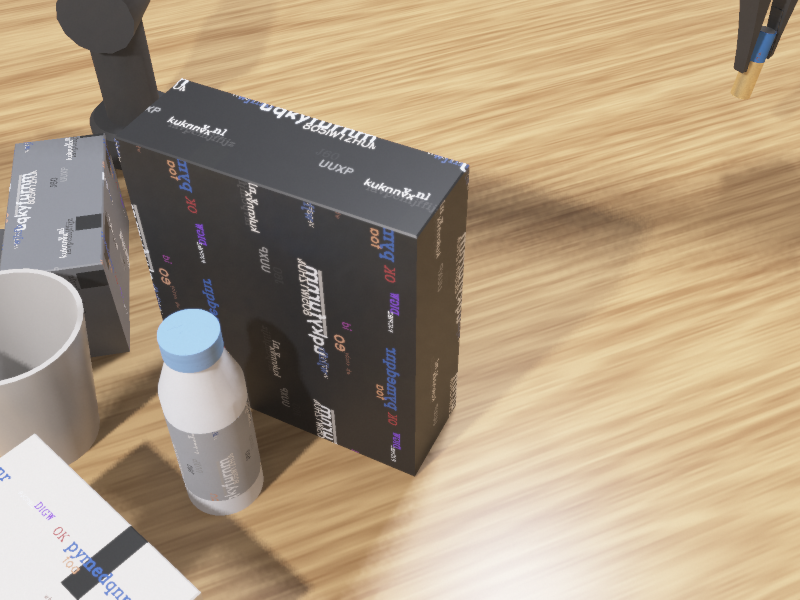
| shallower of the cup at (58, 382) and the battery at (754, 65) | the cup |
| relative depth pixel (259, 382) wrt the bottle at (208, 414) | 90 millimeters |
| viewer distance to pixel (785, 150) | 768 millimeters |
| larger camera distance pixel (794, 48) or the box at (73, 229) | pixel (794, 48) |
| larger camera distance pixel (97, 372) or pixel (38, 510) | pixel (97, 372) |
| pixel (41, 257) range from camera | 571 millimeters |
| est. distance the cup at (58, 382) to the battery at (754, 65) | 504 millimeters |
| pixel (7, 265) distance from viewpoint | 567 millimeters |
